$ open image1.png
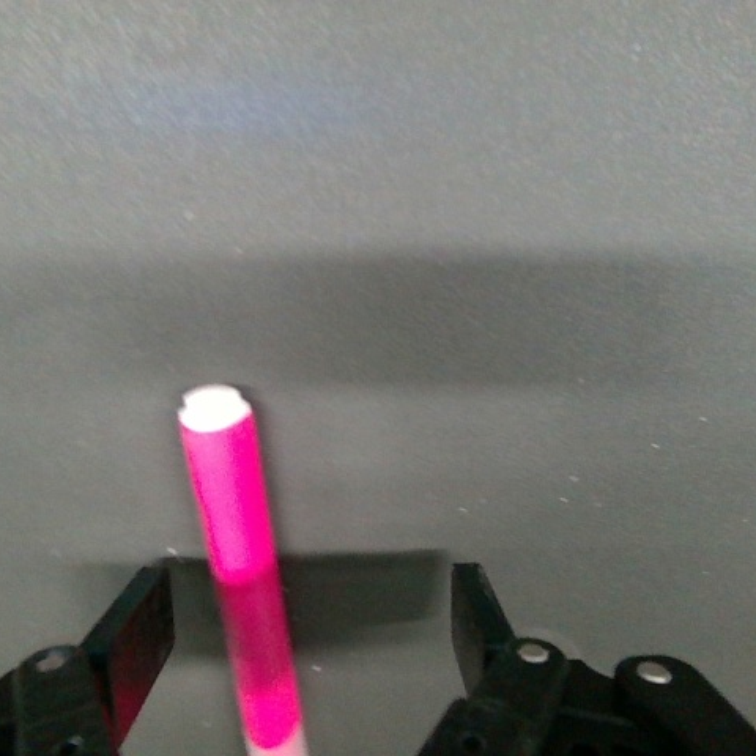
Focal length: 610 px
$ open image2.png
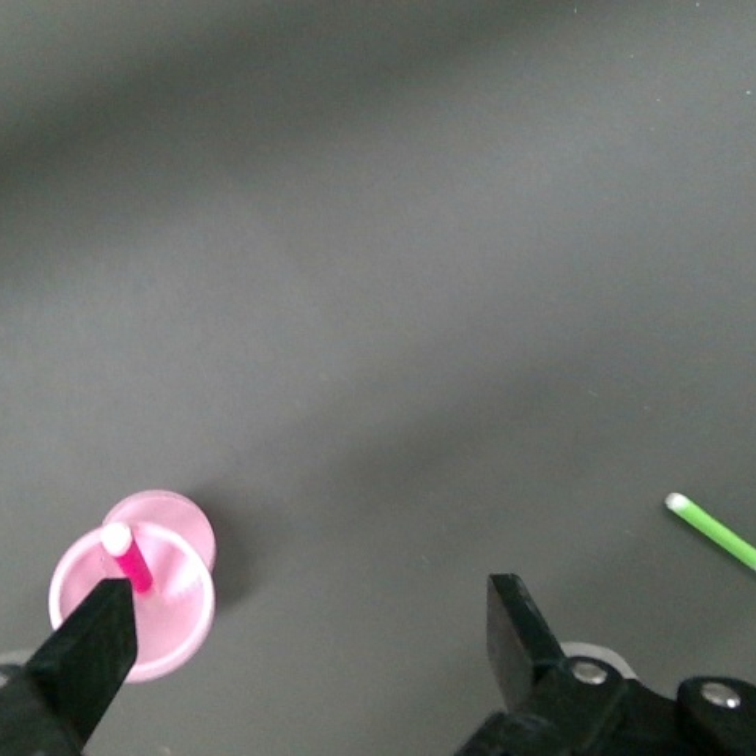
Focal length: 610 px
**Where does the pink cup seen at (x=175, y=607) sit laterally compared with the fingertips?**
left by 10.9 centimetres

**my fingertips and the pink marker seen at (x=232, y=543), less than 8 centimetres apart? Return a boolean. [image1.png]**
true

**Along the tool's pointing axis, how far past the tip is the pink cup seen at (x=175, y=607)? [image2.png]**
approx. 23.9 centimetres

